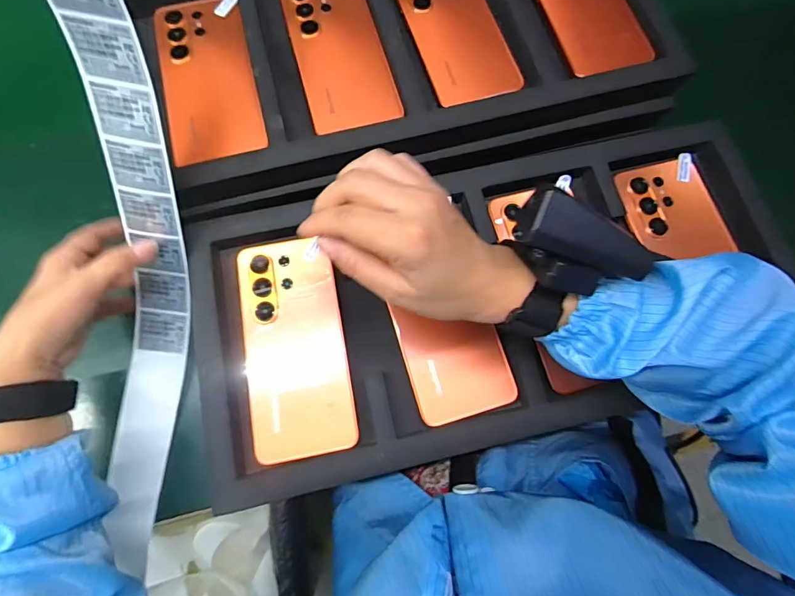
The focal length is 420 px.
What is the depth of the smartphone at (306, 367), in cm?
33.4
